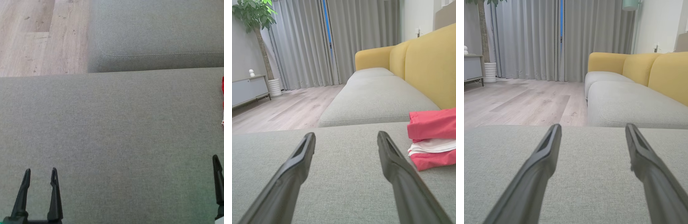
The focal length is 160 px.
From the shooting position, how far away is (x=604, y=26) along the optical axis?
11.213 feet

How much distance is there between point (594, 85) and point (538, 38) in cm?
263.5

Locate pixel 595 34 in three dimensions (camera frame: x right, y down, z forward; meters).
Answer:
(0.410, -1.651, 3.478)

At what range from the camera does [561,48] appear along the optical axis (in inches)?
142.13

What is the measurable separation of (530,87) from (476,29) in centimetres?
146.5

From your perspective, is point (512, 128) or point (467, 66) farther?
point (467, 66)

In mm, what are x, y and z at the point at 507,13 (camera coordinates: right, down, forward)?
(-1390, -2022, 3464)

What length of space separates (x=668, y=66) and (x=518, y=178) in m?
1.455

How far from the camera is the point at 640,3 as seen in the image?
3.023m

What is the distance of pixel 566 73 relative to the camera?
3755 mm

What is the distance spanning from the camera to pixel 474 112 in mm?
1659

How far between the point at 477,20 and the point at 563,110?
265.2 cm

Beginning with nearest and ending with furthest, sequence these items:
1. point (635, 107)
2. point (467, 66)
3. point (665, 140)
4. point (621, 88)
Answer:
point (665, 140), point (635, 107), point (621, 88), point (467, 66)

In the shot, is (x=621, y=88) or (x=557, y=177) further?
(x=621, y=88)

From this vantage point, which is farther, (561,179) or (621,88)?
(621,88)

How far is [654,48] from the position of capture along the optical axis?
7.460ft

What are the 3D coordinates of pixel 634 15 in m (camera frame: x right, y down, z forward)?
(1.224, -2.026, 3.320)

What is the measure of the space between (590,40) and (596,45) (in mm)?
163

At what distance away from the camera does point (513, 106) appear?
74.45 inches

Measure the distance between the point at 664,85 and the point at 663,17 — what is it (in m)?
1.329

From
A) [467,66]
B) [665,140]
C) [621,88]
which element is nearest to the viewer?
[665,140]

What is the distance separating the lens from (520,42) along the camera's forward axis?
3.623 metres

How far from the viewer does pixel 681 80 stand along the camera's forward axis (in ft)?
3.428
